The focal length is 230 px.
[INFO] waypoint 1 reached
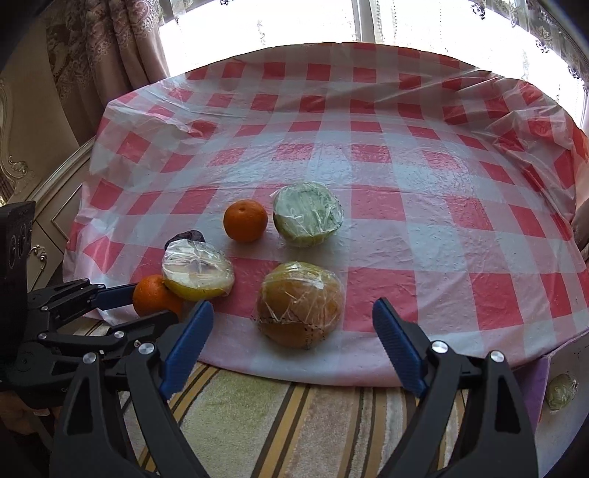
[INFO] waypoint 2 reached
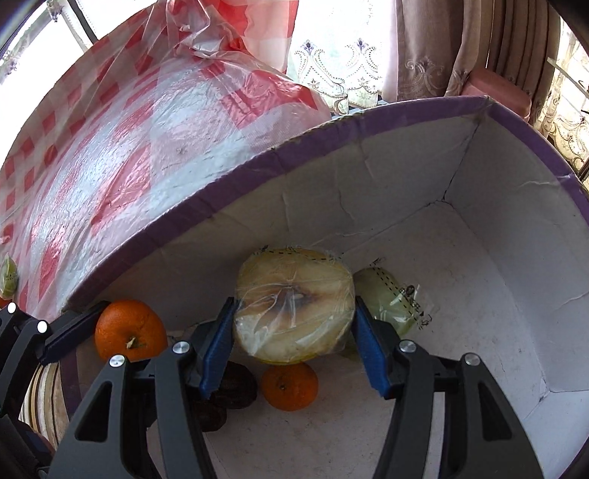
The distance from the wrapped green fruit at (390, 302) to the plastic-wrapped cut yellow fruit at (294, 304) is 57 mm.
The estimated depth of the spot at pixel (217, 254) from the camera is 119 mm.
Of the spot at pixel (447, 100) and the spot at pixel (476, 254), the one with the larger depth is the spot at pixel (476, 254).
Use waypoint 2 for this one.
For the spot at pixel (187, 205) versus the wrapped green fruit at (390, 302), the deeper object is the wrapped green fruit at (390, 302).
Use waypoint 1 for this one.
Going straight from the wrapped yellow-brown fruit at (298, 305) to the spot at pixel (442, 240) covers 150 mm.
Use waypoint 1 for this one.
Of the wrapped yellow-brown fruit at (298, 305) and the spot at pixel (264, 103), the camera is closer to the wrapped yellow-brown fruit at (298, 305).
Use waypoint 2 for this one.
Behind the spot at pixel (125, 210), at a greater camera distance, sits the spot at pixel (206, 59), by 93 mm.
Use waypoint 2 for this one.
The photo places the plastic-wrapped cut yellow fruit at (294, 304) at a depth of 104 mm.
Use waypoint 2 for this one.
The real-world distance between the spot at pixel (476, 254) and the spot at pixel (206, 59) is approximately 343 mm.
